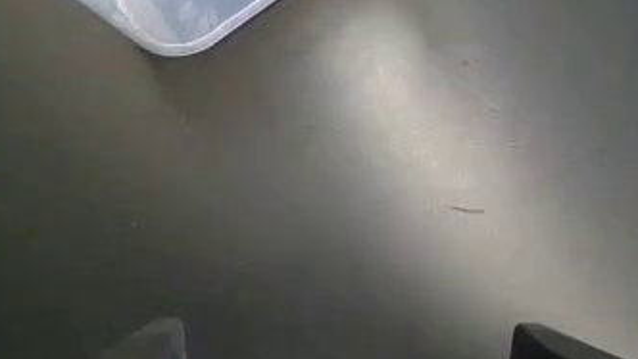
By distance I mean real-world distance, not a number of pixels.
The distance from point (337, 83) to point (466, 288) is 0.088 meters.
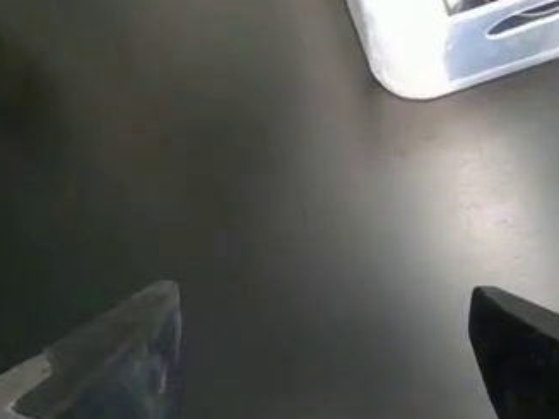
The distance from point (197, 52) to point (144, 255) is 0.106 meters.
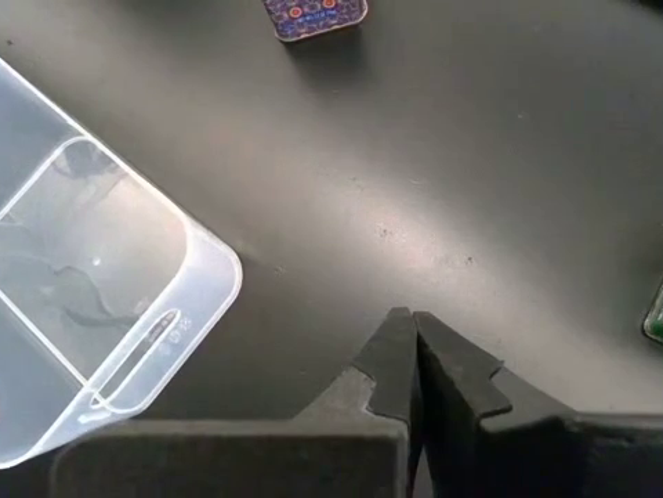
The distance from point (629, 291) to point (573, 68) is 0.145 meters.
